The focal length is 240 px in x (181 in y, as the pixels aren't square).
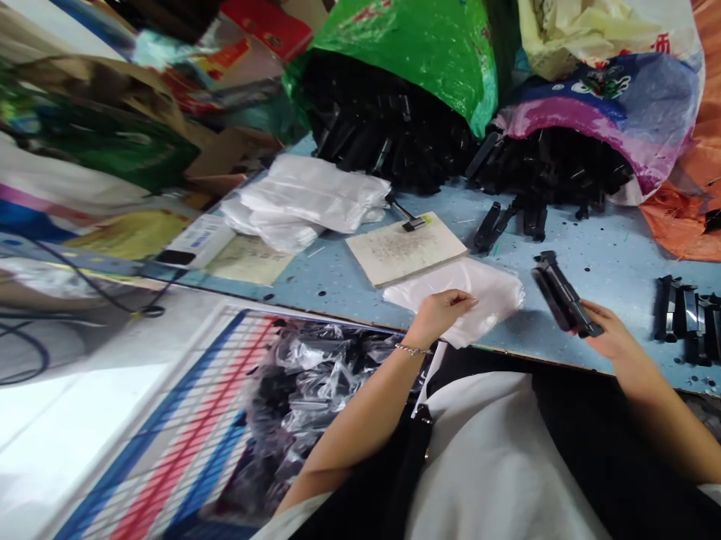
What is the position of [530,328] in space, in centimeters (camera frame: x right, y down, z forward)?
(26.7, 14.3, 34.7)

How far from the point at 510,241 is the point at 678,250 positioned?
14.18 inches

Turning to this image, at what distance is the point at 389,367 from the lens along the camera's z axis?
34.9 centimetres

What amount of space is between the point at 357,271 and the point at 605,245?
529 millimetres

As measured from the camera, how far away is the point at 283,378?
40.33 inches

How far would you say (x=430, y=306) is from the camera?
1.202 ft

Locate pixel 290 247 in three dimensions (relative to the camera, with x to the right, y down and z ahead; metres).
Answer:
(-0.118, -0.058, 0.610)

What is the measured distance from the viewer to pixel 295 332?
97.0 centimetres

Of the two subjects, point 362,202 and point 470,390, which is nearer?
point 470,390

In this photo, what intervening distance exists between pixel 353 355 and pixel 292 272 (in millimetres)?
387

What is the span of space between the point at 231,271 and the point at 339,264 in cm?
20.2

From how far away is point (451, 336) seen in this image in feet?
1.307

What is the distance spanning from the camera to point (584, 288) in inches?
12.77

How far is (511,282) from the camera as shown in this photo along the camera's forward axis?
0.390m

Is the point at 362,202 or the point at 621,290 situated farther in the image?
the point at 362,202

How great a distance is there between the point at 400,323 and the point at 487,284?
0.592ft

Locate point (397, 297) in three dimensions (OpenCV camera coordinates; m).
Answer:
(0.058, 0.066, 0.473)

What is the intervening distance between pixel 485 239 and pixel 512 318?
21.8 cm

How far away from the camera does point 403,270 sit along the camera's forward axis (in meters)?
0.477

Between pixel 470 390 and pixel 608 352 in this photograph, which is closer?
pixel 608 352

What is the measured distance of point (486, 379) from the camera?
0.399 m
